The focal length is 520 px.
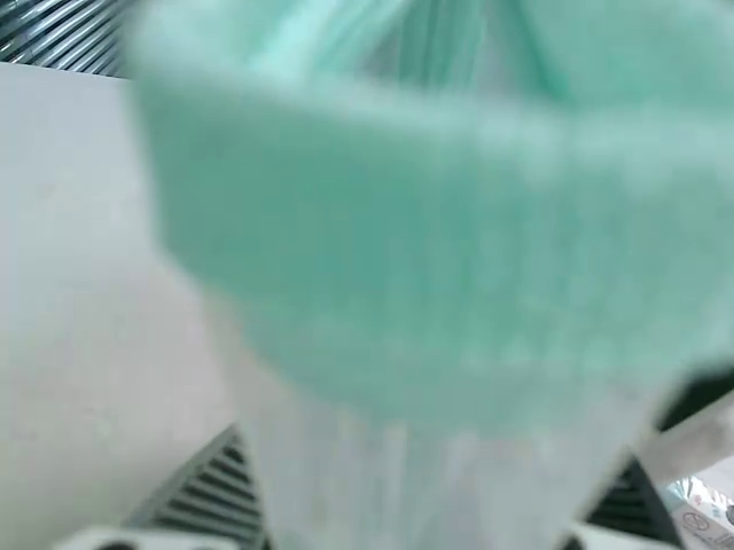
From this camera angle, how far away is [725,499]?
8.89 inches

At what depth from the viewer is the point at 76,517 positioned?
19.3 centimetres

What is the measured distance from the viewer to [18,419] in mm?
211

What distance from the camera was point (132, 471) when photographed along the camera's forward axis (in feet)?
0.677

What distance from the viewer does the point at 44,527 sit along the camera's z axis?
18.9 centimetres
